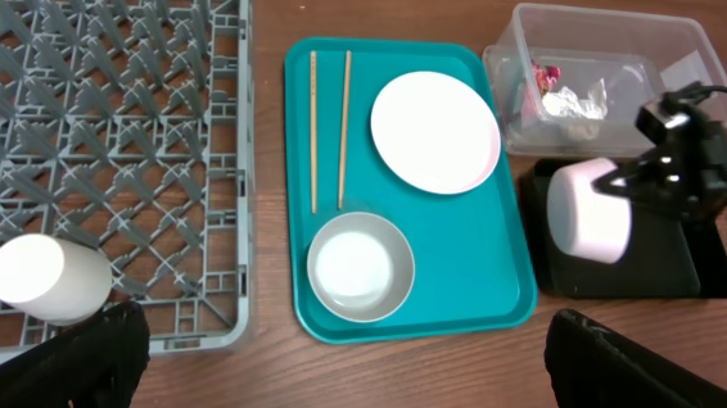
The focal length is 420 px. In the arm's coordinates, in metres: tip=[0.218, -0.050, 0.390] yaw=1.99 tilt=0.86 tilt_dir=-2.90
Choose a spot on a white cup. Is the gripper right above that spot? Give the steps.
White cup: pixel (46, 273)
Where the gripper would land: (273, 342)
Error right in the picture ≈ -0.191 m
Error up in the picture ≈ 0.048 m
Picture right, in the arm's axes = (cos(yaw), sin(yaw)) = (cos(1.99), sin(1.99)) = (-0.407, 0.913)
Picture up, in the arm's axes = (-sin(yaw), cos(yaw)) = (-0.913, -0.407)
Move = error right × picture right + error up × picture up = -0.191 × (-0.407, 0.913) + 0.048 × (-0.913, -0.407) = (0.034, -0.194) m
New position = tip + move = (0.218, -0.050) + (0.034, -0.194) = (0.252, -0.244) m
Distance to move = √(0.034² + (-0.194)²) = 0.197 m
Lined up (within 0.02 m)? 0.197 ≥ 0.02, so no
